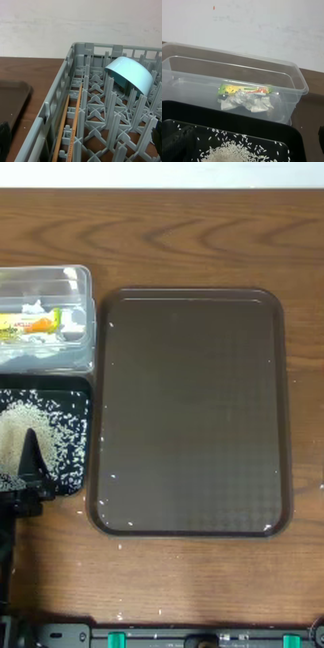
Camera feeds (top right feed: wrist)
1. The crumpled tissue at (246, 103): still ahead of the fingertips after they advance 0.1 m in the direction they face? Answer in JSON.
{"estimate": true}
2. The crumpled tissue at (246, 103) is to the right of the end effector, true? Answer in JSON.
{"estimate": false}
